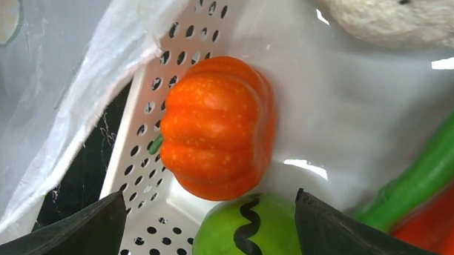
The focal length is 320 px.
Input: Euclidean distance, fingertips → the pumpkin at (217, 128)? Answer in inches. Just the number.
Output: 1.4
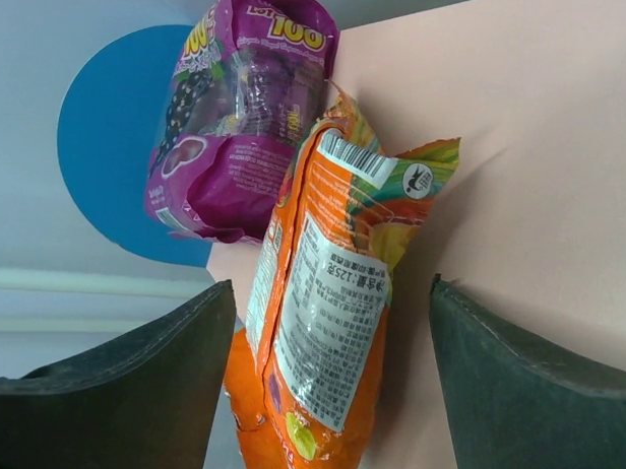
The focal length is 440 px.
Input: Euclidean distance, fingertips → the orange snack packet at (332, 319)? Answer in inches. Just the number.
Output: 0.6
